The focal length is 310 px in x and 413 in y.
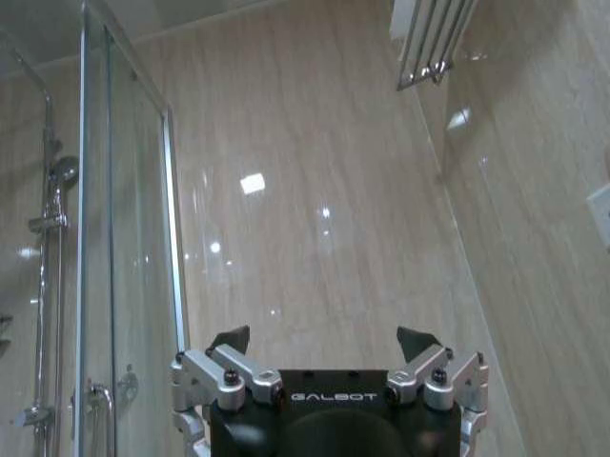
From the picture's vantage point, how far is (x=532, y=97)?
66.4cm

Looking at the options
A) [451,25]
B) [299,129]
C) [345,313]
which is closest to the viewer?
[451,25]

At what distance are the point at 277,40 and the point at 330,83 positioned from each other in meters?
0.275

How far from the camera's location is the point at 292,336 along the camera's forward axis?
1.019 meters

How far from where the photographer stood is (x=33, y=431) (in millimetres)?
939

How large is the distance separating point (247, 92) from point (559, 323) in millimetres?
1148

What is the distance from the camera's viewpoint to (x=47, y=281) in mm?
1082

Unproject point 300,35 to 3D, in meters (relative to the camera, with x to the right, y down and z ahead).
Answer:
(-0.030, -0.622, 1.308)

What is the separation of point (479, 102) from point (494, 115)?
0.064 m

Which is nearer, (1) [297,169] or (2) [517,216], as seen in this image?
(2) [517,216]

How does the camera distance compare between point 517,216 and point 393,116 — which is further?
point 393,116

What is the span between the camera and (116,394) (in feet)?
2.177

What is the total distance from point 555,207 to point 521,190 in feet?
0.315

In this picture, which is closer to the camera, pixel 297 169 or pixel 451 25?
pixel 451 25

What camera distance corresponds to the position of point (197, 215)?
45.14 inches

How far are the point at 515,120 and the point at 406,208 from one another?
0.428m

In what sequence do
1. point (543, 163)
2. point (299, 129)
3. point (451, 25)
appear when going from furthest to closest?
point (299, 129) → point (451, 25) → point (543, 163)

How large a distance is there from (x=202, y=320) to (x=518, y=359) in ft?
3.178

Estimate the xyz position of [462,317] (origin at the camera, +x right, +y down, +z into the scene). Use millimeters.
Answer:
(505, 210, 1002)

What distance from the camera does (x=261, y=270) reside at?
3.554 ft

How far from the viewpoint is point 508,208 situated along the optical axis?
79.8cm

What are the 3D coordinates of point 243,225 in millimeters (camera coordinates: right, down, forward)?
(-234, -18, 1128)

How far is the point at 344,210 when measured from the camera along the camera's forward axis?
1.120 m
